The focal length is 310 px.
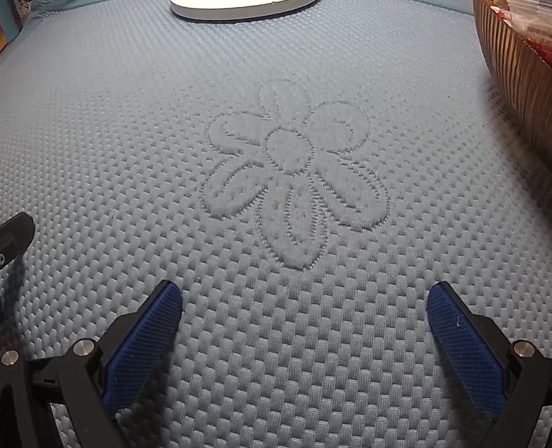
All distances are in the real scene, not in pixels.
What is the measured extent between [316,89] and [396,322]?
0.132 m

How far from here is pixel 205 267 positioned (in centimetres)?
11.9

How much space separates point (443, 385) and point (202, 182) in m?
0.134

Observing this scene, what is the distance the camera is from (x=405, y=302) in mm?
108

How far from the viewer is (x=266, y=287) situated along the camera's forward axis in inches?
4.52

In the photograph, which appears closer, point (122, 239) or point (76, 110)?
point (122, 239)

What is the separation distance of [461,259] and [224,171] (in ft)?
0.373

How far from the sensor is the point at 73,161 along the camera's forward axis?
5.91 inches

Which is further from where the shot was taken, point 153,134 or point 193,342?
point 153,134

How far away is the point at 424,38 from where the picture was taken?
193 millimetres

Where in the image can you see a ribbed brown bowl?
(546, 111)

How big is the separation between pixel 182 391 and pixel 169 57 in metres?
0.209

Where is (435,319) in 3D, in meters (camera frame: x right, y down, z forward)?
(0.058, 0.037, 0.098)

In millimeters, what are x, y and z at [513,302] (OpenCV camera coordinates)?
(102, 37, 101)

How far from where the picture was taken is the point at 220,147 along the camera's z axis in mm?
147

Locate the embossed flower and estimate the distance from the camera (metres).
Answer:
(293, 175), 0.137 metres

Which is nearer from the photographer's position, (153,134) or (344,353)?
(344,353)

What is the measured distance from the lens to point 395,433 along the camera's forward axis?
85mm

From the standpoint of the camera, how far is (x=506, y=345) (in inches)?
2.48
